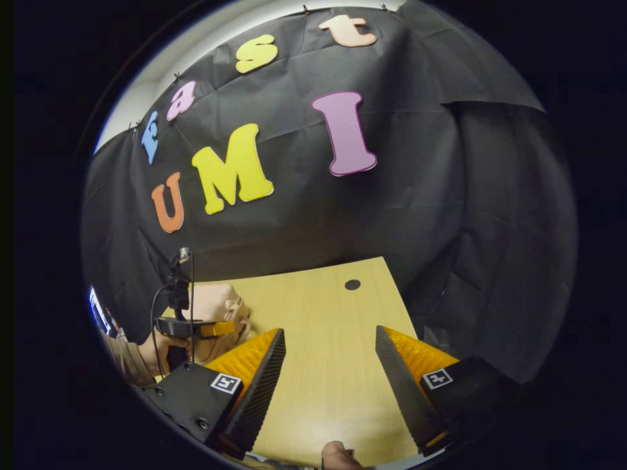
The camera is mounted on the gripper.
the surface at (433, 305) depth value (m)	0.942
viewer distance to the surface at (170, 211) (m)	0.814
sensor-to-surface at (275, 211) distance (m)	0.778
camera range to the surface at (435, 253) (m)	0.814
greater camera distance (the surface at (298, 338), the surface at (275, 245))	surface at (275, 245)
